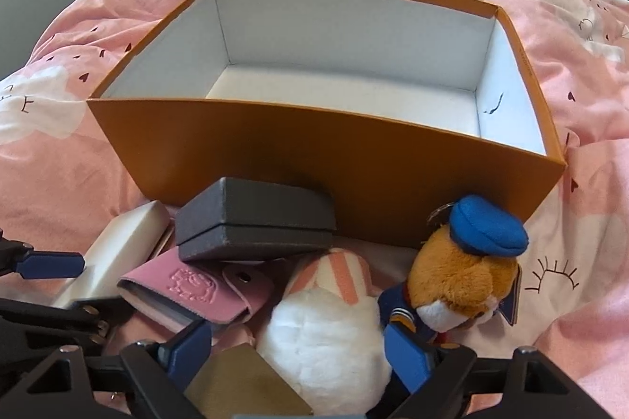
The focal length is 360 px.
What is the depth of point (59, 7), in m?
0.897
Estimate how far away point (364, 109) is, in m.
0.335
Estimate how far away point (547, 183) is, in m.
0.161
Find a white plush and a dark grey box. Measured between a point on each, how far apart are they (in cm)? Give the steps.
White plush: pixel (324, 344), depth ≈ 18.0 cm
Dark grey box: pixel (238, 219), depth ≈ 17.2 cm
Difference in the image plane ≈ 7.8 cm
Depth difference = 18.0 - 17.2 = 0.8 cm
Distance = sqrt(difference in the image plane^2 + depth difference^2) = sqrt(7.8^2 + 0.8^2) = 7.8 cm
